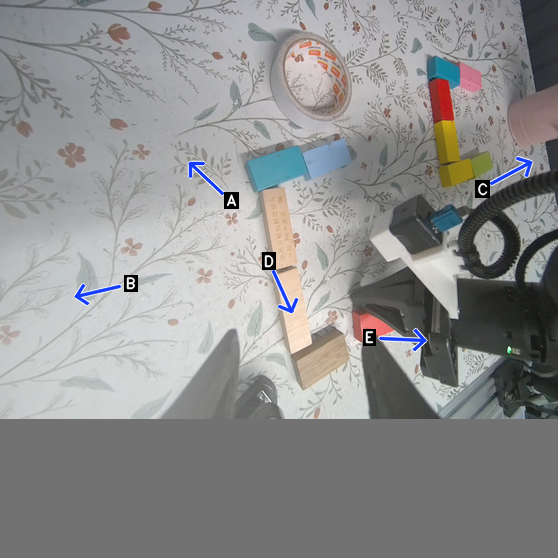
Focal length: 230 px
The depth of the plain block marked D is 23.2 centimeters.
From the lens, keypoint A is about 22.2 centimeters away.
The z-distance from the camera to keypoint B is 18.9 centimeters.
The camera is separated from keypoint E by 18.6 centimeters.
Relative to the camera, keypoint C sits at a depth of 44.5 centimeters.
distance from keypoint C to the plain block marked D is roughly 58.8 centimeters
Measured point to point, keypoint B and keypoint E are 27.5 centimeters apart.
